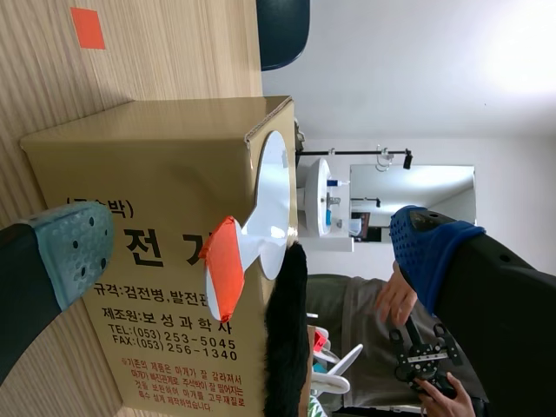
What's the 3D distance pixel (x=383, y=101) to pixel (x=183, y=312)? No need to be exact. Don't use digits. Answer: two hundred nine centimetres
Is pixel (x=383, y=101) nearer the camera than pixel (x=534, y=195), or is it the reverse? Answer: pixel (x=383, y=101)
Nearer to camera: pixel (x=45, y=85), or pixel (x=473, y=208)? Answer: pixel (x=45, y=85)
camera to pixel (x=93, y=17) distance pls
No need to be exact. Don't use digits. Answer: eighteen centimetres
